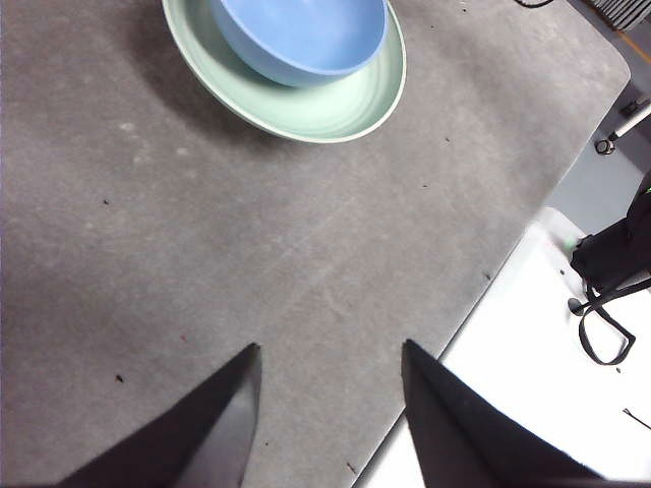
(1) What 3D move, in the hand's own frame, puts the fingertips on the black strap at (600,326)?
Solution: 26.6 centimetres right / 16.9 centimetres down / 30.1 centimetres forward
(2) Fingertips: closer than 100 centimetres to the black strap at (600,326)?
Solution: yes
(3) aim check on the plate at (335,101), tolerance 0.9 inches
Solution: no
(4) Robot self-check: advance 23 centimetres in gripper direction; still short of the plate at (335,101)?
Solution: yes
